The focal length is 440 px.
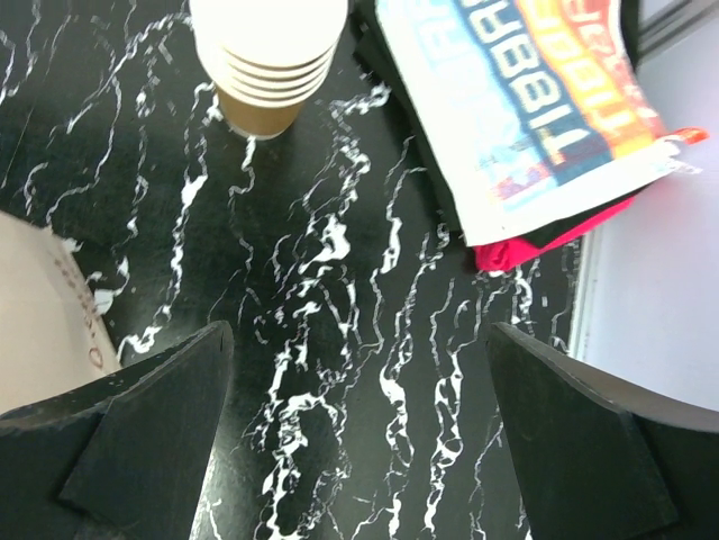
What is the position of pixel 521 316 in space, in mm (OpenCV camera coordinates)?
(156, 41, 434)

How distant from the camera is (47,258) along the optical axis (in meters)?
0.27

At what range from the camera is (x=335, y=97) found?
40.3cm

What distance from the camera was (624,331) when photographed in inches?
17.39

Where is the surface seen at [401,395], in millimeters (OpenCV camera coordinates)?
(34, 107, 392)

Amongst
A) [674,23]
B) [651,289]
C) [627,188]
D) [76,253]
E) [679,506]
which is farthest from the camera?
[674,23]

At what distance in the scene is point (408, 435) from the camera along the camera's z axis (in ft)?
1.28

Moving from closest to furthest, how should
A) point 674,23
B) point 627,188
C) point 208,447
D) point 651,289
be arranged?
point 208,447 → point 627,188 → point 651,289 → point 674,23

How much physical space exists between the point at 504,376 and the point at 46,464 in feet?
0.37

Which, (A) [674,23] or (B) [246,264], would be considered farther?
(A) [674,23]

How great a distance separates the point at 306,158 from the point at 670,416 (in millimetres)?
357

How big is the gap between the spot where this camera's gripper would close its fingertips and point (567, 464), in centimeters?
7.5

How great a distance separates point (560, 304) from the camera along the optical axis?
0.45 metres

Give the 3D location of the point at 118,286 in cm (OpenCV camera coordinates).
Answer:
(-18.9, 0.9, 33.7)

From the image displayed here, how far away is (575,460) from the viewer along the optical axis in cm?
8.9

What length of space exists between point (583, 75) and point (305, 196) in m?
0.29

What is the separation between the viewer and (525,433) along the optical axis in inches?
4.57

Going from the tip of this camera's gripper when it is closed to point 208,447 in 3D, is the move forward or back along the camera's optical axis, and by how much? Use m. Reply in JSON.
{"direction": "back", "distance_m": 0.024}

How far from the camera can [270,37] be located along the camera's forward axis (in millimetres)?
243

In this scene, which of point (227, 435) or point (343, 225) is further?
point (343, 225)

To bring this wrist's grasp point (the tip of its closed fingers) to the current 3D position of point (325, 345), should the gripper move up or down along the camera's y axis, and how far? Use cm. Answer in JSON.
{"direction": "down", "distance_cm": 4.1}

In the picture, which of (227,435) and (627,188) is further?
(627,188)

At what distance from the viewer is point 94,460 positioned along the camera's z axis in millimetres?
73

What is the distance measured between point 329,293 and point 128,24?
27.7 cm

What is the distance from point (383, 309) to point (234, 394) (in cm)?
14.4

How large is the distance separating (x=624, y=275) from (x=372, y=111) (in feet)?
1.02

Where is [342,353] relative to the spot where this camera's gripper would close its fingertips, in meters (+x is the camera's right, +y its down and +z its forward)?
(-0.017, 0.049, 0.231)
